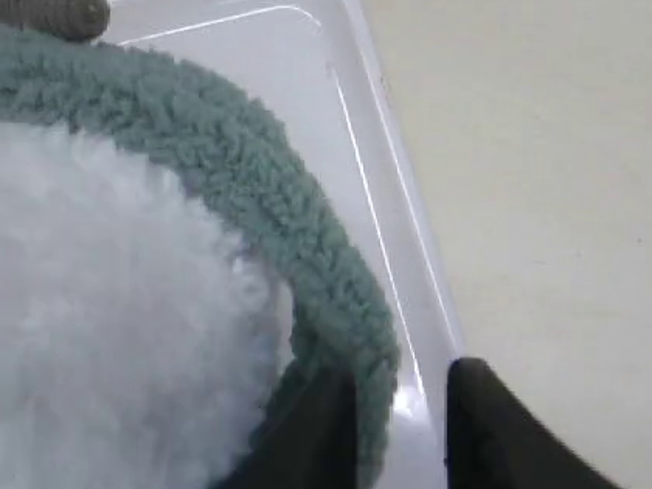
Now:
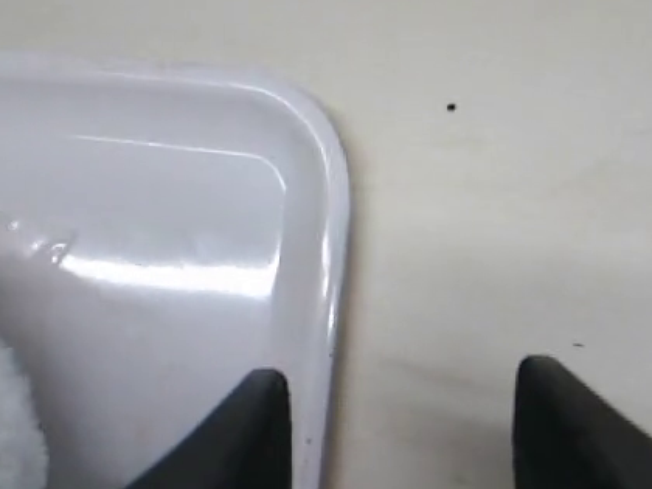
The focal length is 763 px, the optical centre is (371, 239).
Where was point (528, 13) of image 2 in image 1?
[470, 180]
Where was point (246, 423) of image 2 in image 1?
on the gripper
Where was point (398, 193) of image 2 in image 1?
[387, 279]
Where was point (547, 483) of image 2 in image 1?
on the gripper
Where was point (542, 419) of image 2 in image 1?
on the gripper
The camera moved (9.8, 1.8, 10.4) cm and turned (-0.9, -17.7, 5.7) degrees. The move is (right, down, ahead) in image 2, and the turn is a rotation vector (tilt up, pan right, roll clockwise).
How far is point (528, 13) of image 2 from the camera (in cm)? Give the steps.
Match in image 1: (470, 180)
Lens distortion: small
With the camera's turn undone = (470, 180) rotated by (0.9, 17.7, -5.7) degrees = (720, 139)
Parallax in x = 720 - 528 = 192 px
Pixels from centre = 720 - 371 = 349 px
Depth = (focal length · move right - pixels from centre · move ahead) / parallax = (763 · 9.8 - 349 · 10.4) / 192 = (7477.4 - 3629.6) / 192 = 3847.8 / 192 = 20.0 cm
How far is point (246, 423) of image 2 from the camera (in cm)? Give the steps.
Match in image 1: it moves with the camera, so can't triangulate
Depth ≈ 9.5 cm
